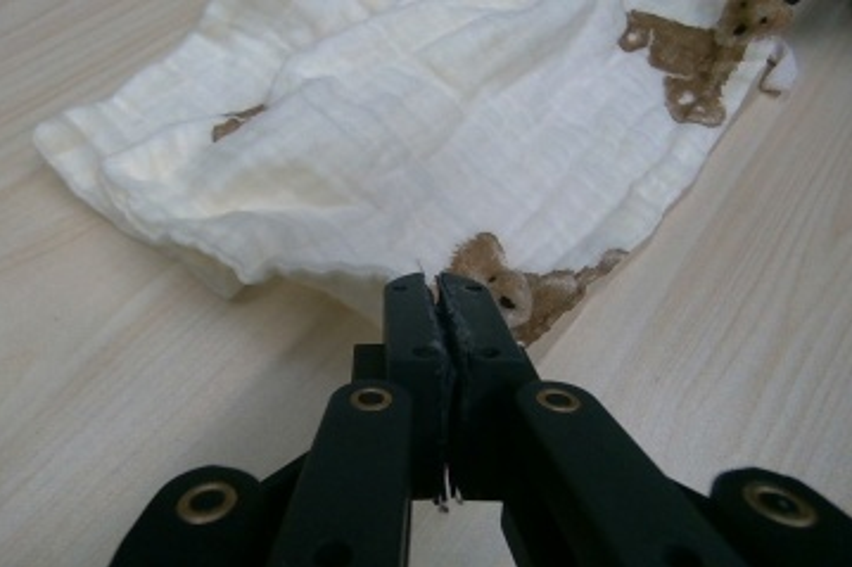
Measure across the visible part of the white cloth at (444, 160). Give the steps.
Real span ≈ 23.5 cm
Endpoints: (48, 160), (703, 160)
Span in the image = 703 - 48 = 655 px
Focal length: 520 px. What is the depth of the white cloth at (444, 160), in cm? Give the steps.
Depth = focal length · real span / span in the image = 520 · 23.5 / 655 = 18.7 cm
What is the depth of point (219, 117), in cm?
18.2
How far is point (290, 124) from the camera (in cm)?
17.5
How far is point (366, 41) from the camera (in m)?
0.21
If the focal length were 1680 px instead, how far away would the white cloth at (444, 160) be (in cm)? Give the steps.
Depth = focal length · real span / span in the image = 1680 · 23.5 / 655 = 60.3 cm
